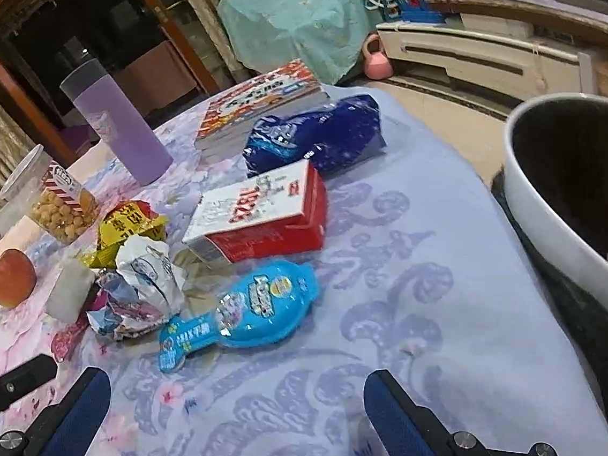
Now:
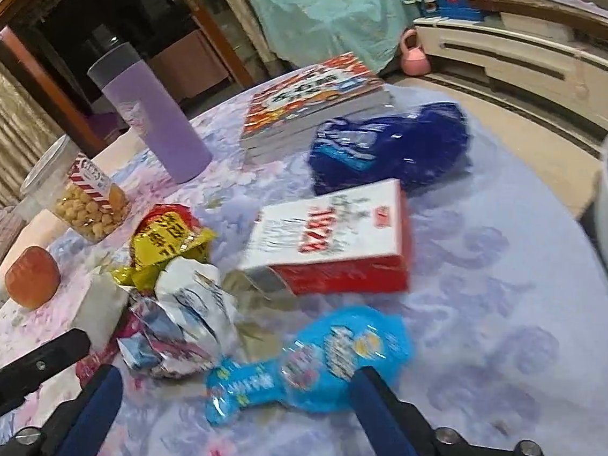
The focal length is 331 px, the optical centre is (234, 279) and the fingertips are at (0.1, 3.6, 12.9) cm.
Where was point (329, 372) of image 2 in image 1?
[252, 312]
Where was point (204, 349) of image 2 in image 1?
[156, 308]
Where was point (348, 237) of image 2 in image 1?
[267, 206]
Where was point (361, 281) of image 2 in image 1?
[281, 243]
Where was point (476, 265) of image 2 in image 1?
[381, 223]
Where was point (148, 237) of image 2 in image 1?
[111, 223]
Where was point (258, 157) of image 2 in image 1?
[211, 157]
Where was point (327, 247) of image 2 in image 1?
[250, 216]
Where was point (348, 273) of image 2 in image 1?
[269, 236]
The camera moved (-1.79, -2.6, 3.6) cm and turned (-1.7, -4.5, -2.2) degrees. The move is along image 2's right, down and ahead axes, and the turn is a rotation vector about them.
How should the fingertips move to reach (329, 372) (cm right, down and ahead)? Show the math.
Match in image 1: (252, 312)
Lens distortion: small
Without the rotation = (252, 312) rotated by (1.7, 4.5, 2.2) degrees = (277, 303)
Parallax in y = 303 - 372 = -69 px
Pixels from centre = 303 - 279 = 24 px
Depth = (focal length · move down - pixels from centre · move ahead) / parallax = (331 · (-2.6) - 24 · 3.6) / (-69) = (-860.6 - 86.4) / (-69) = -947 / (-69) = 13.7 cm
Right of the camera ≈ 4.2 cm
Down from the camera ≈ 4.1 cm
From the fingertips = (right, down, depth) - fingertips = (4.2, 4.1, 13.7) - (0.1, 3.6, 12.9) = (4.1, 0.5, 0.8) cm
Would closing now pinch that exact spot? maybe
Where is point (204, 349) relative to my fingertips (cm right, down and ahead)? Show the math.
Match in image 1: (156, 308)
Lens distortion: small
Without the rotation = (156, 308) rotated by (1.7, 4.5, 2.2) degrees = (182, 295)
Parallax in y = 295 - 349 = -54 px
Pixels from centre = 295 - 279 = 16 px
Depth = (focal length · move down - pixels from centre · move ahead) / parallax = (331 · (-2.6) - 16 · 3.6) / (-54) = (-860.6 - 57.6) / (-54) = -918.2 / (-54) = 17.0 cm
Right of the camera = (x - centre x) · depth / focal length = (204 - 234) · 17.0 / 331 = -1.5 cm
Down from the camera = (y - centre y) · depth / focal length = (349 - 279) · 17.0 / 331 = 3.6 cm
From the fingertips = (right, down, depth) - fingertips = (-1.5, 3.6, 17.0) - (0.1, 3.6, 12.9) = (-1.6, 0.0, 4.1) cm
Would closing now pinch that exact spot? no
